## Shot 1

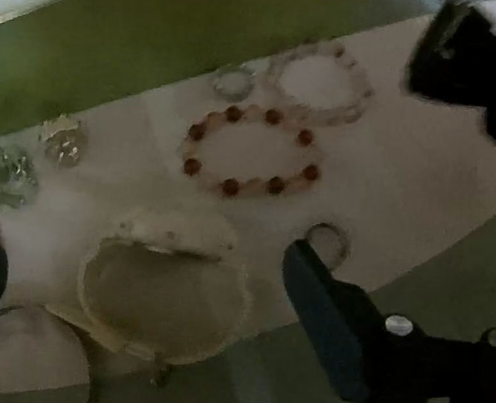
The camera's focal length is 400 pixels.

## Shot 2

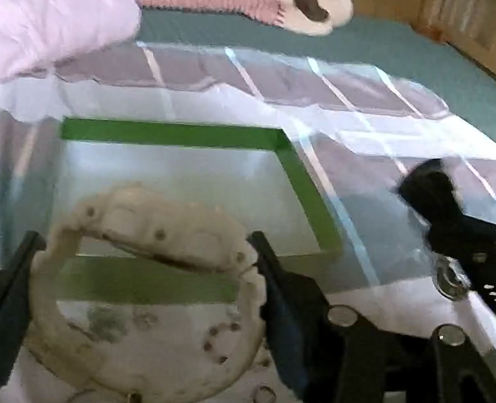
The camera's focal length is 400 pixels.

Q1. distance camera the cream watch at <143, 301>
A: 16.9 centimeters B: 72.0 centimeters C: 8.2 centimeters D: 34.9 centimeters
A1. D

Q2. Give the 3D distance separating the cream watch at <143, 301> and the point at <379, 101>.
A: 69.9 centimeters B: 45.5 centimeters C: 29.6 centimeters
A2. A

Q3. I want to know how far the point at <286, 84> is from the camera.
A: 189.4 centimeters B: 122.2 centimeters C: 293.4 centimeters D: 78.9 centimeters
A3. D

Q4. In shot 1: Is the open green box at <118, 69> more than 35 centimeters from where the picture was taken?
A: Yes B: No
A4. B

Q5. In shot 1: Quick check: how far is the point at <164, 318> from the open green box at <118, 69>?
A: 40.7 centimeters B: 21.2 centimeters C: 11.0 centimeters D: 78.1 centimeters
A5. C

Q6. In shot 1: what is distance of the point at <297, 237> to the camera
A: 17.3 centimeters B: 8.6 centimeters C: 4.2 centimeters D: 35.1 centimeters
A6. A

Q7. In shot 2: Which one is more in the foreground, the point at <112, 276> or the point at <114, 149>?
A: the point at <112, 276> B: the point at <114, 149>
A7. A

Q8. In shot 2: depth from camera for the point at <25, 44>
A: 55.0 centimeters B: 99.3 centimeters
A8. A

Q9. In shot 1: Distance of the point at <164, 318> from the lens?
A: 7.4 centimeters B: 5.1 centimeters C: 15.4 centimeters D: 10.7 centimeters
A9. C

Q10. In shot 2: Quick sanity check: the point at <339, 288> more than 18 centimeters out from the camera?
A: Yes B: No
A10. A

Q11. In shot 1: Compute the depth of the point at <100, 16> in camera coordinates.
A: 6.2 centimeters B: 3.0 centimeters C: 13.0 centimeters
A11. C

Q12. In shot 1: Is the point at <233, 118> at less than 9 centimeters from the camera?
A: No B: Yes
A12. A

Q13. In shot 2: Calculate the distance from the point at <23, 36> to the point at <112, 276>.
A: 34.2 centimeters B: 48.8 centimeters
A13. B

